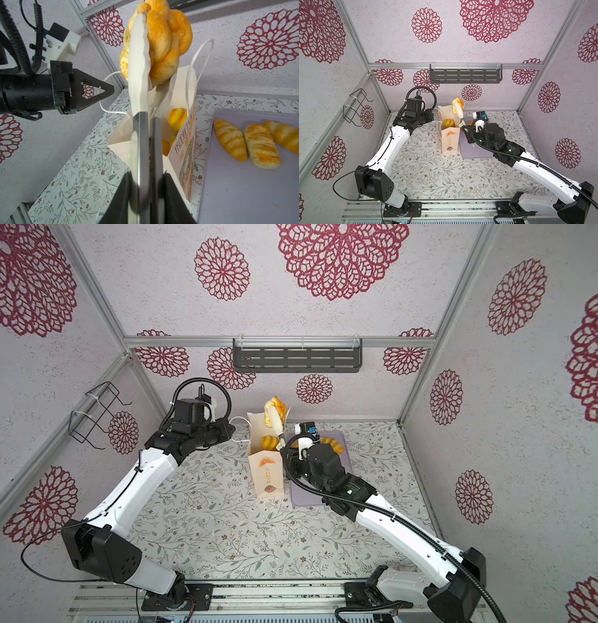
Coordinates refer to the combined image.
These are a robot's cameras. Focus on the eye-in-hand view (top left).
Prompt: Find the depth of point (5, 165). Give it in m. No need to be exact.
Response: Estimated at 0.48 m.

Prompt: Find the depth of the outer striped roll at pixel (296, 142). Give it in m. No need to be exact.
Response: Estimated at 0.32 m.

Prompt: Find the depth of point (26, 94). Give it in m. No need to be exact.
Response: Estimated at 0.17 m.

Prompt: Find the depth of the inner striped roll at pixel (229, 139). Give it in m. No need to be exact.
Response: Estimated at 0.37 m.

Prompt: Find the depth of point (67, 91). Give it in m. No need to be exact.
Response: Estimated at 0.18 m.

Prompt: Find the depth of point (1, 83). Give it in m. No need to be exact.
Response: Estimated at 0.16 m.

